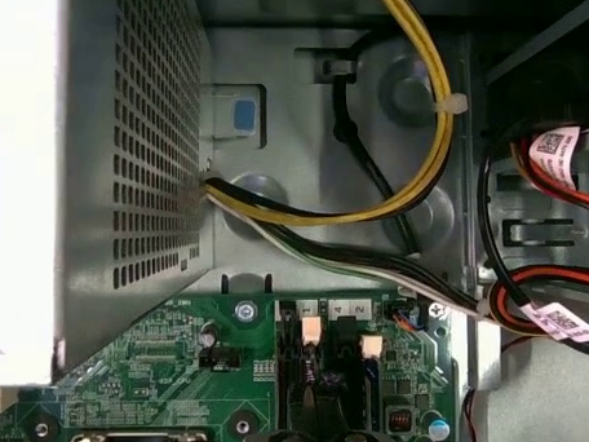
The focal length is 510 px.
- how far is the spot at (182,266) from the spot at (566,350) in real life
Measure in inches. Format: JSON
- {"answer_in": 6.8}
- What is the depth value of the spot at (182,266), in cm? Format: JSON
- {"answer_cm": 13.3}
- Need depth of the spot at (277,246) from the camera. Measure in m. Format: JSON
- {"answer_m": 0.207}
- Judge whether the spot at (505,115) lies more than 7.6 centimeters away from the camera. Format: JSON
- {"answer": true}
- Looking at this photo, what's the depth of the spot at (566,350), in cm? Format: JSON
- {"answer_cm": 21.9}
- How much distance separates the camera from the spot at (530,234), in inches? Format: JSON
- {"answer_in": 8.1}
